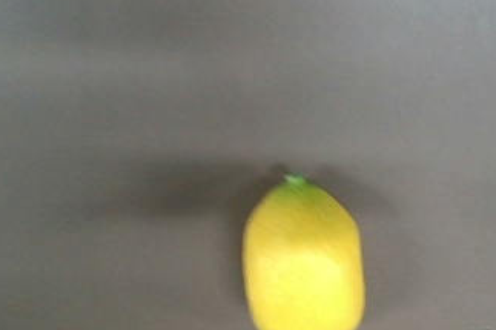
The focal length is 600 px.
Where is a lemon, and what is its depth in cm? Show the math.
Location: (301, 267)
Endpoints: (241, 264), (363, 264)
Size in the image = 363 - 241 = 122 px
Real size: about 5.7 cm
Depth = focal length * real size / size in the image = 600 * 5.7 / 122 = 28.0 cm
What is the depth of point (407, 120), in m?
0.315
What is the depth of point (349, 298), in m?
0.279
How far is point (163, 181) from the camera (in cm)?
31.9
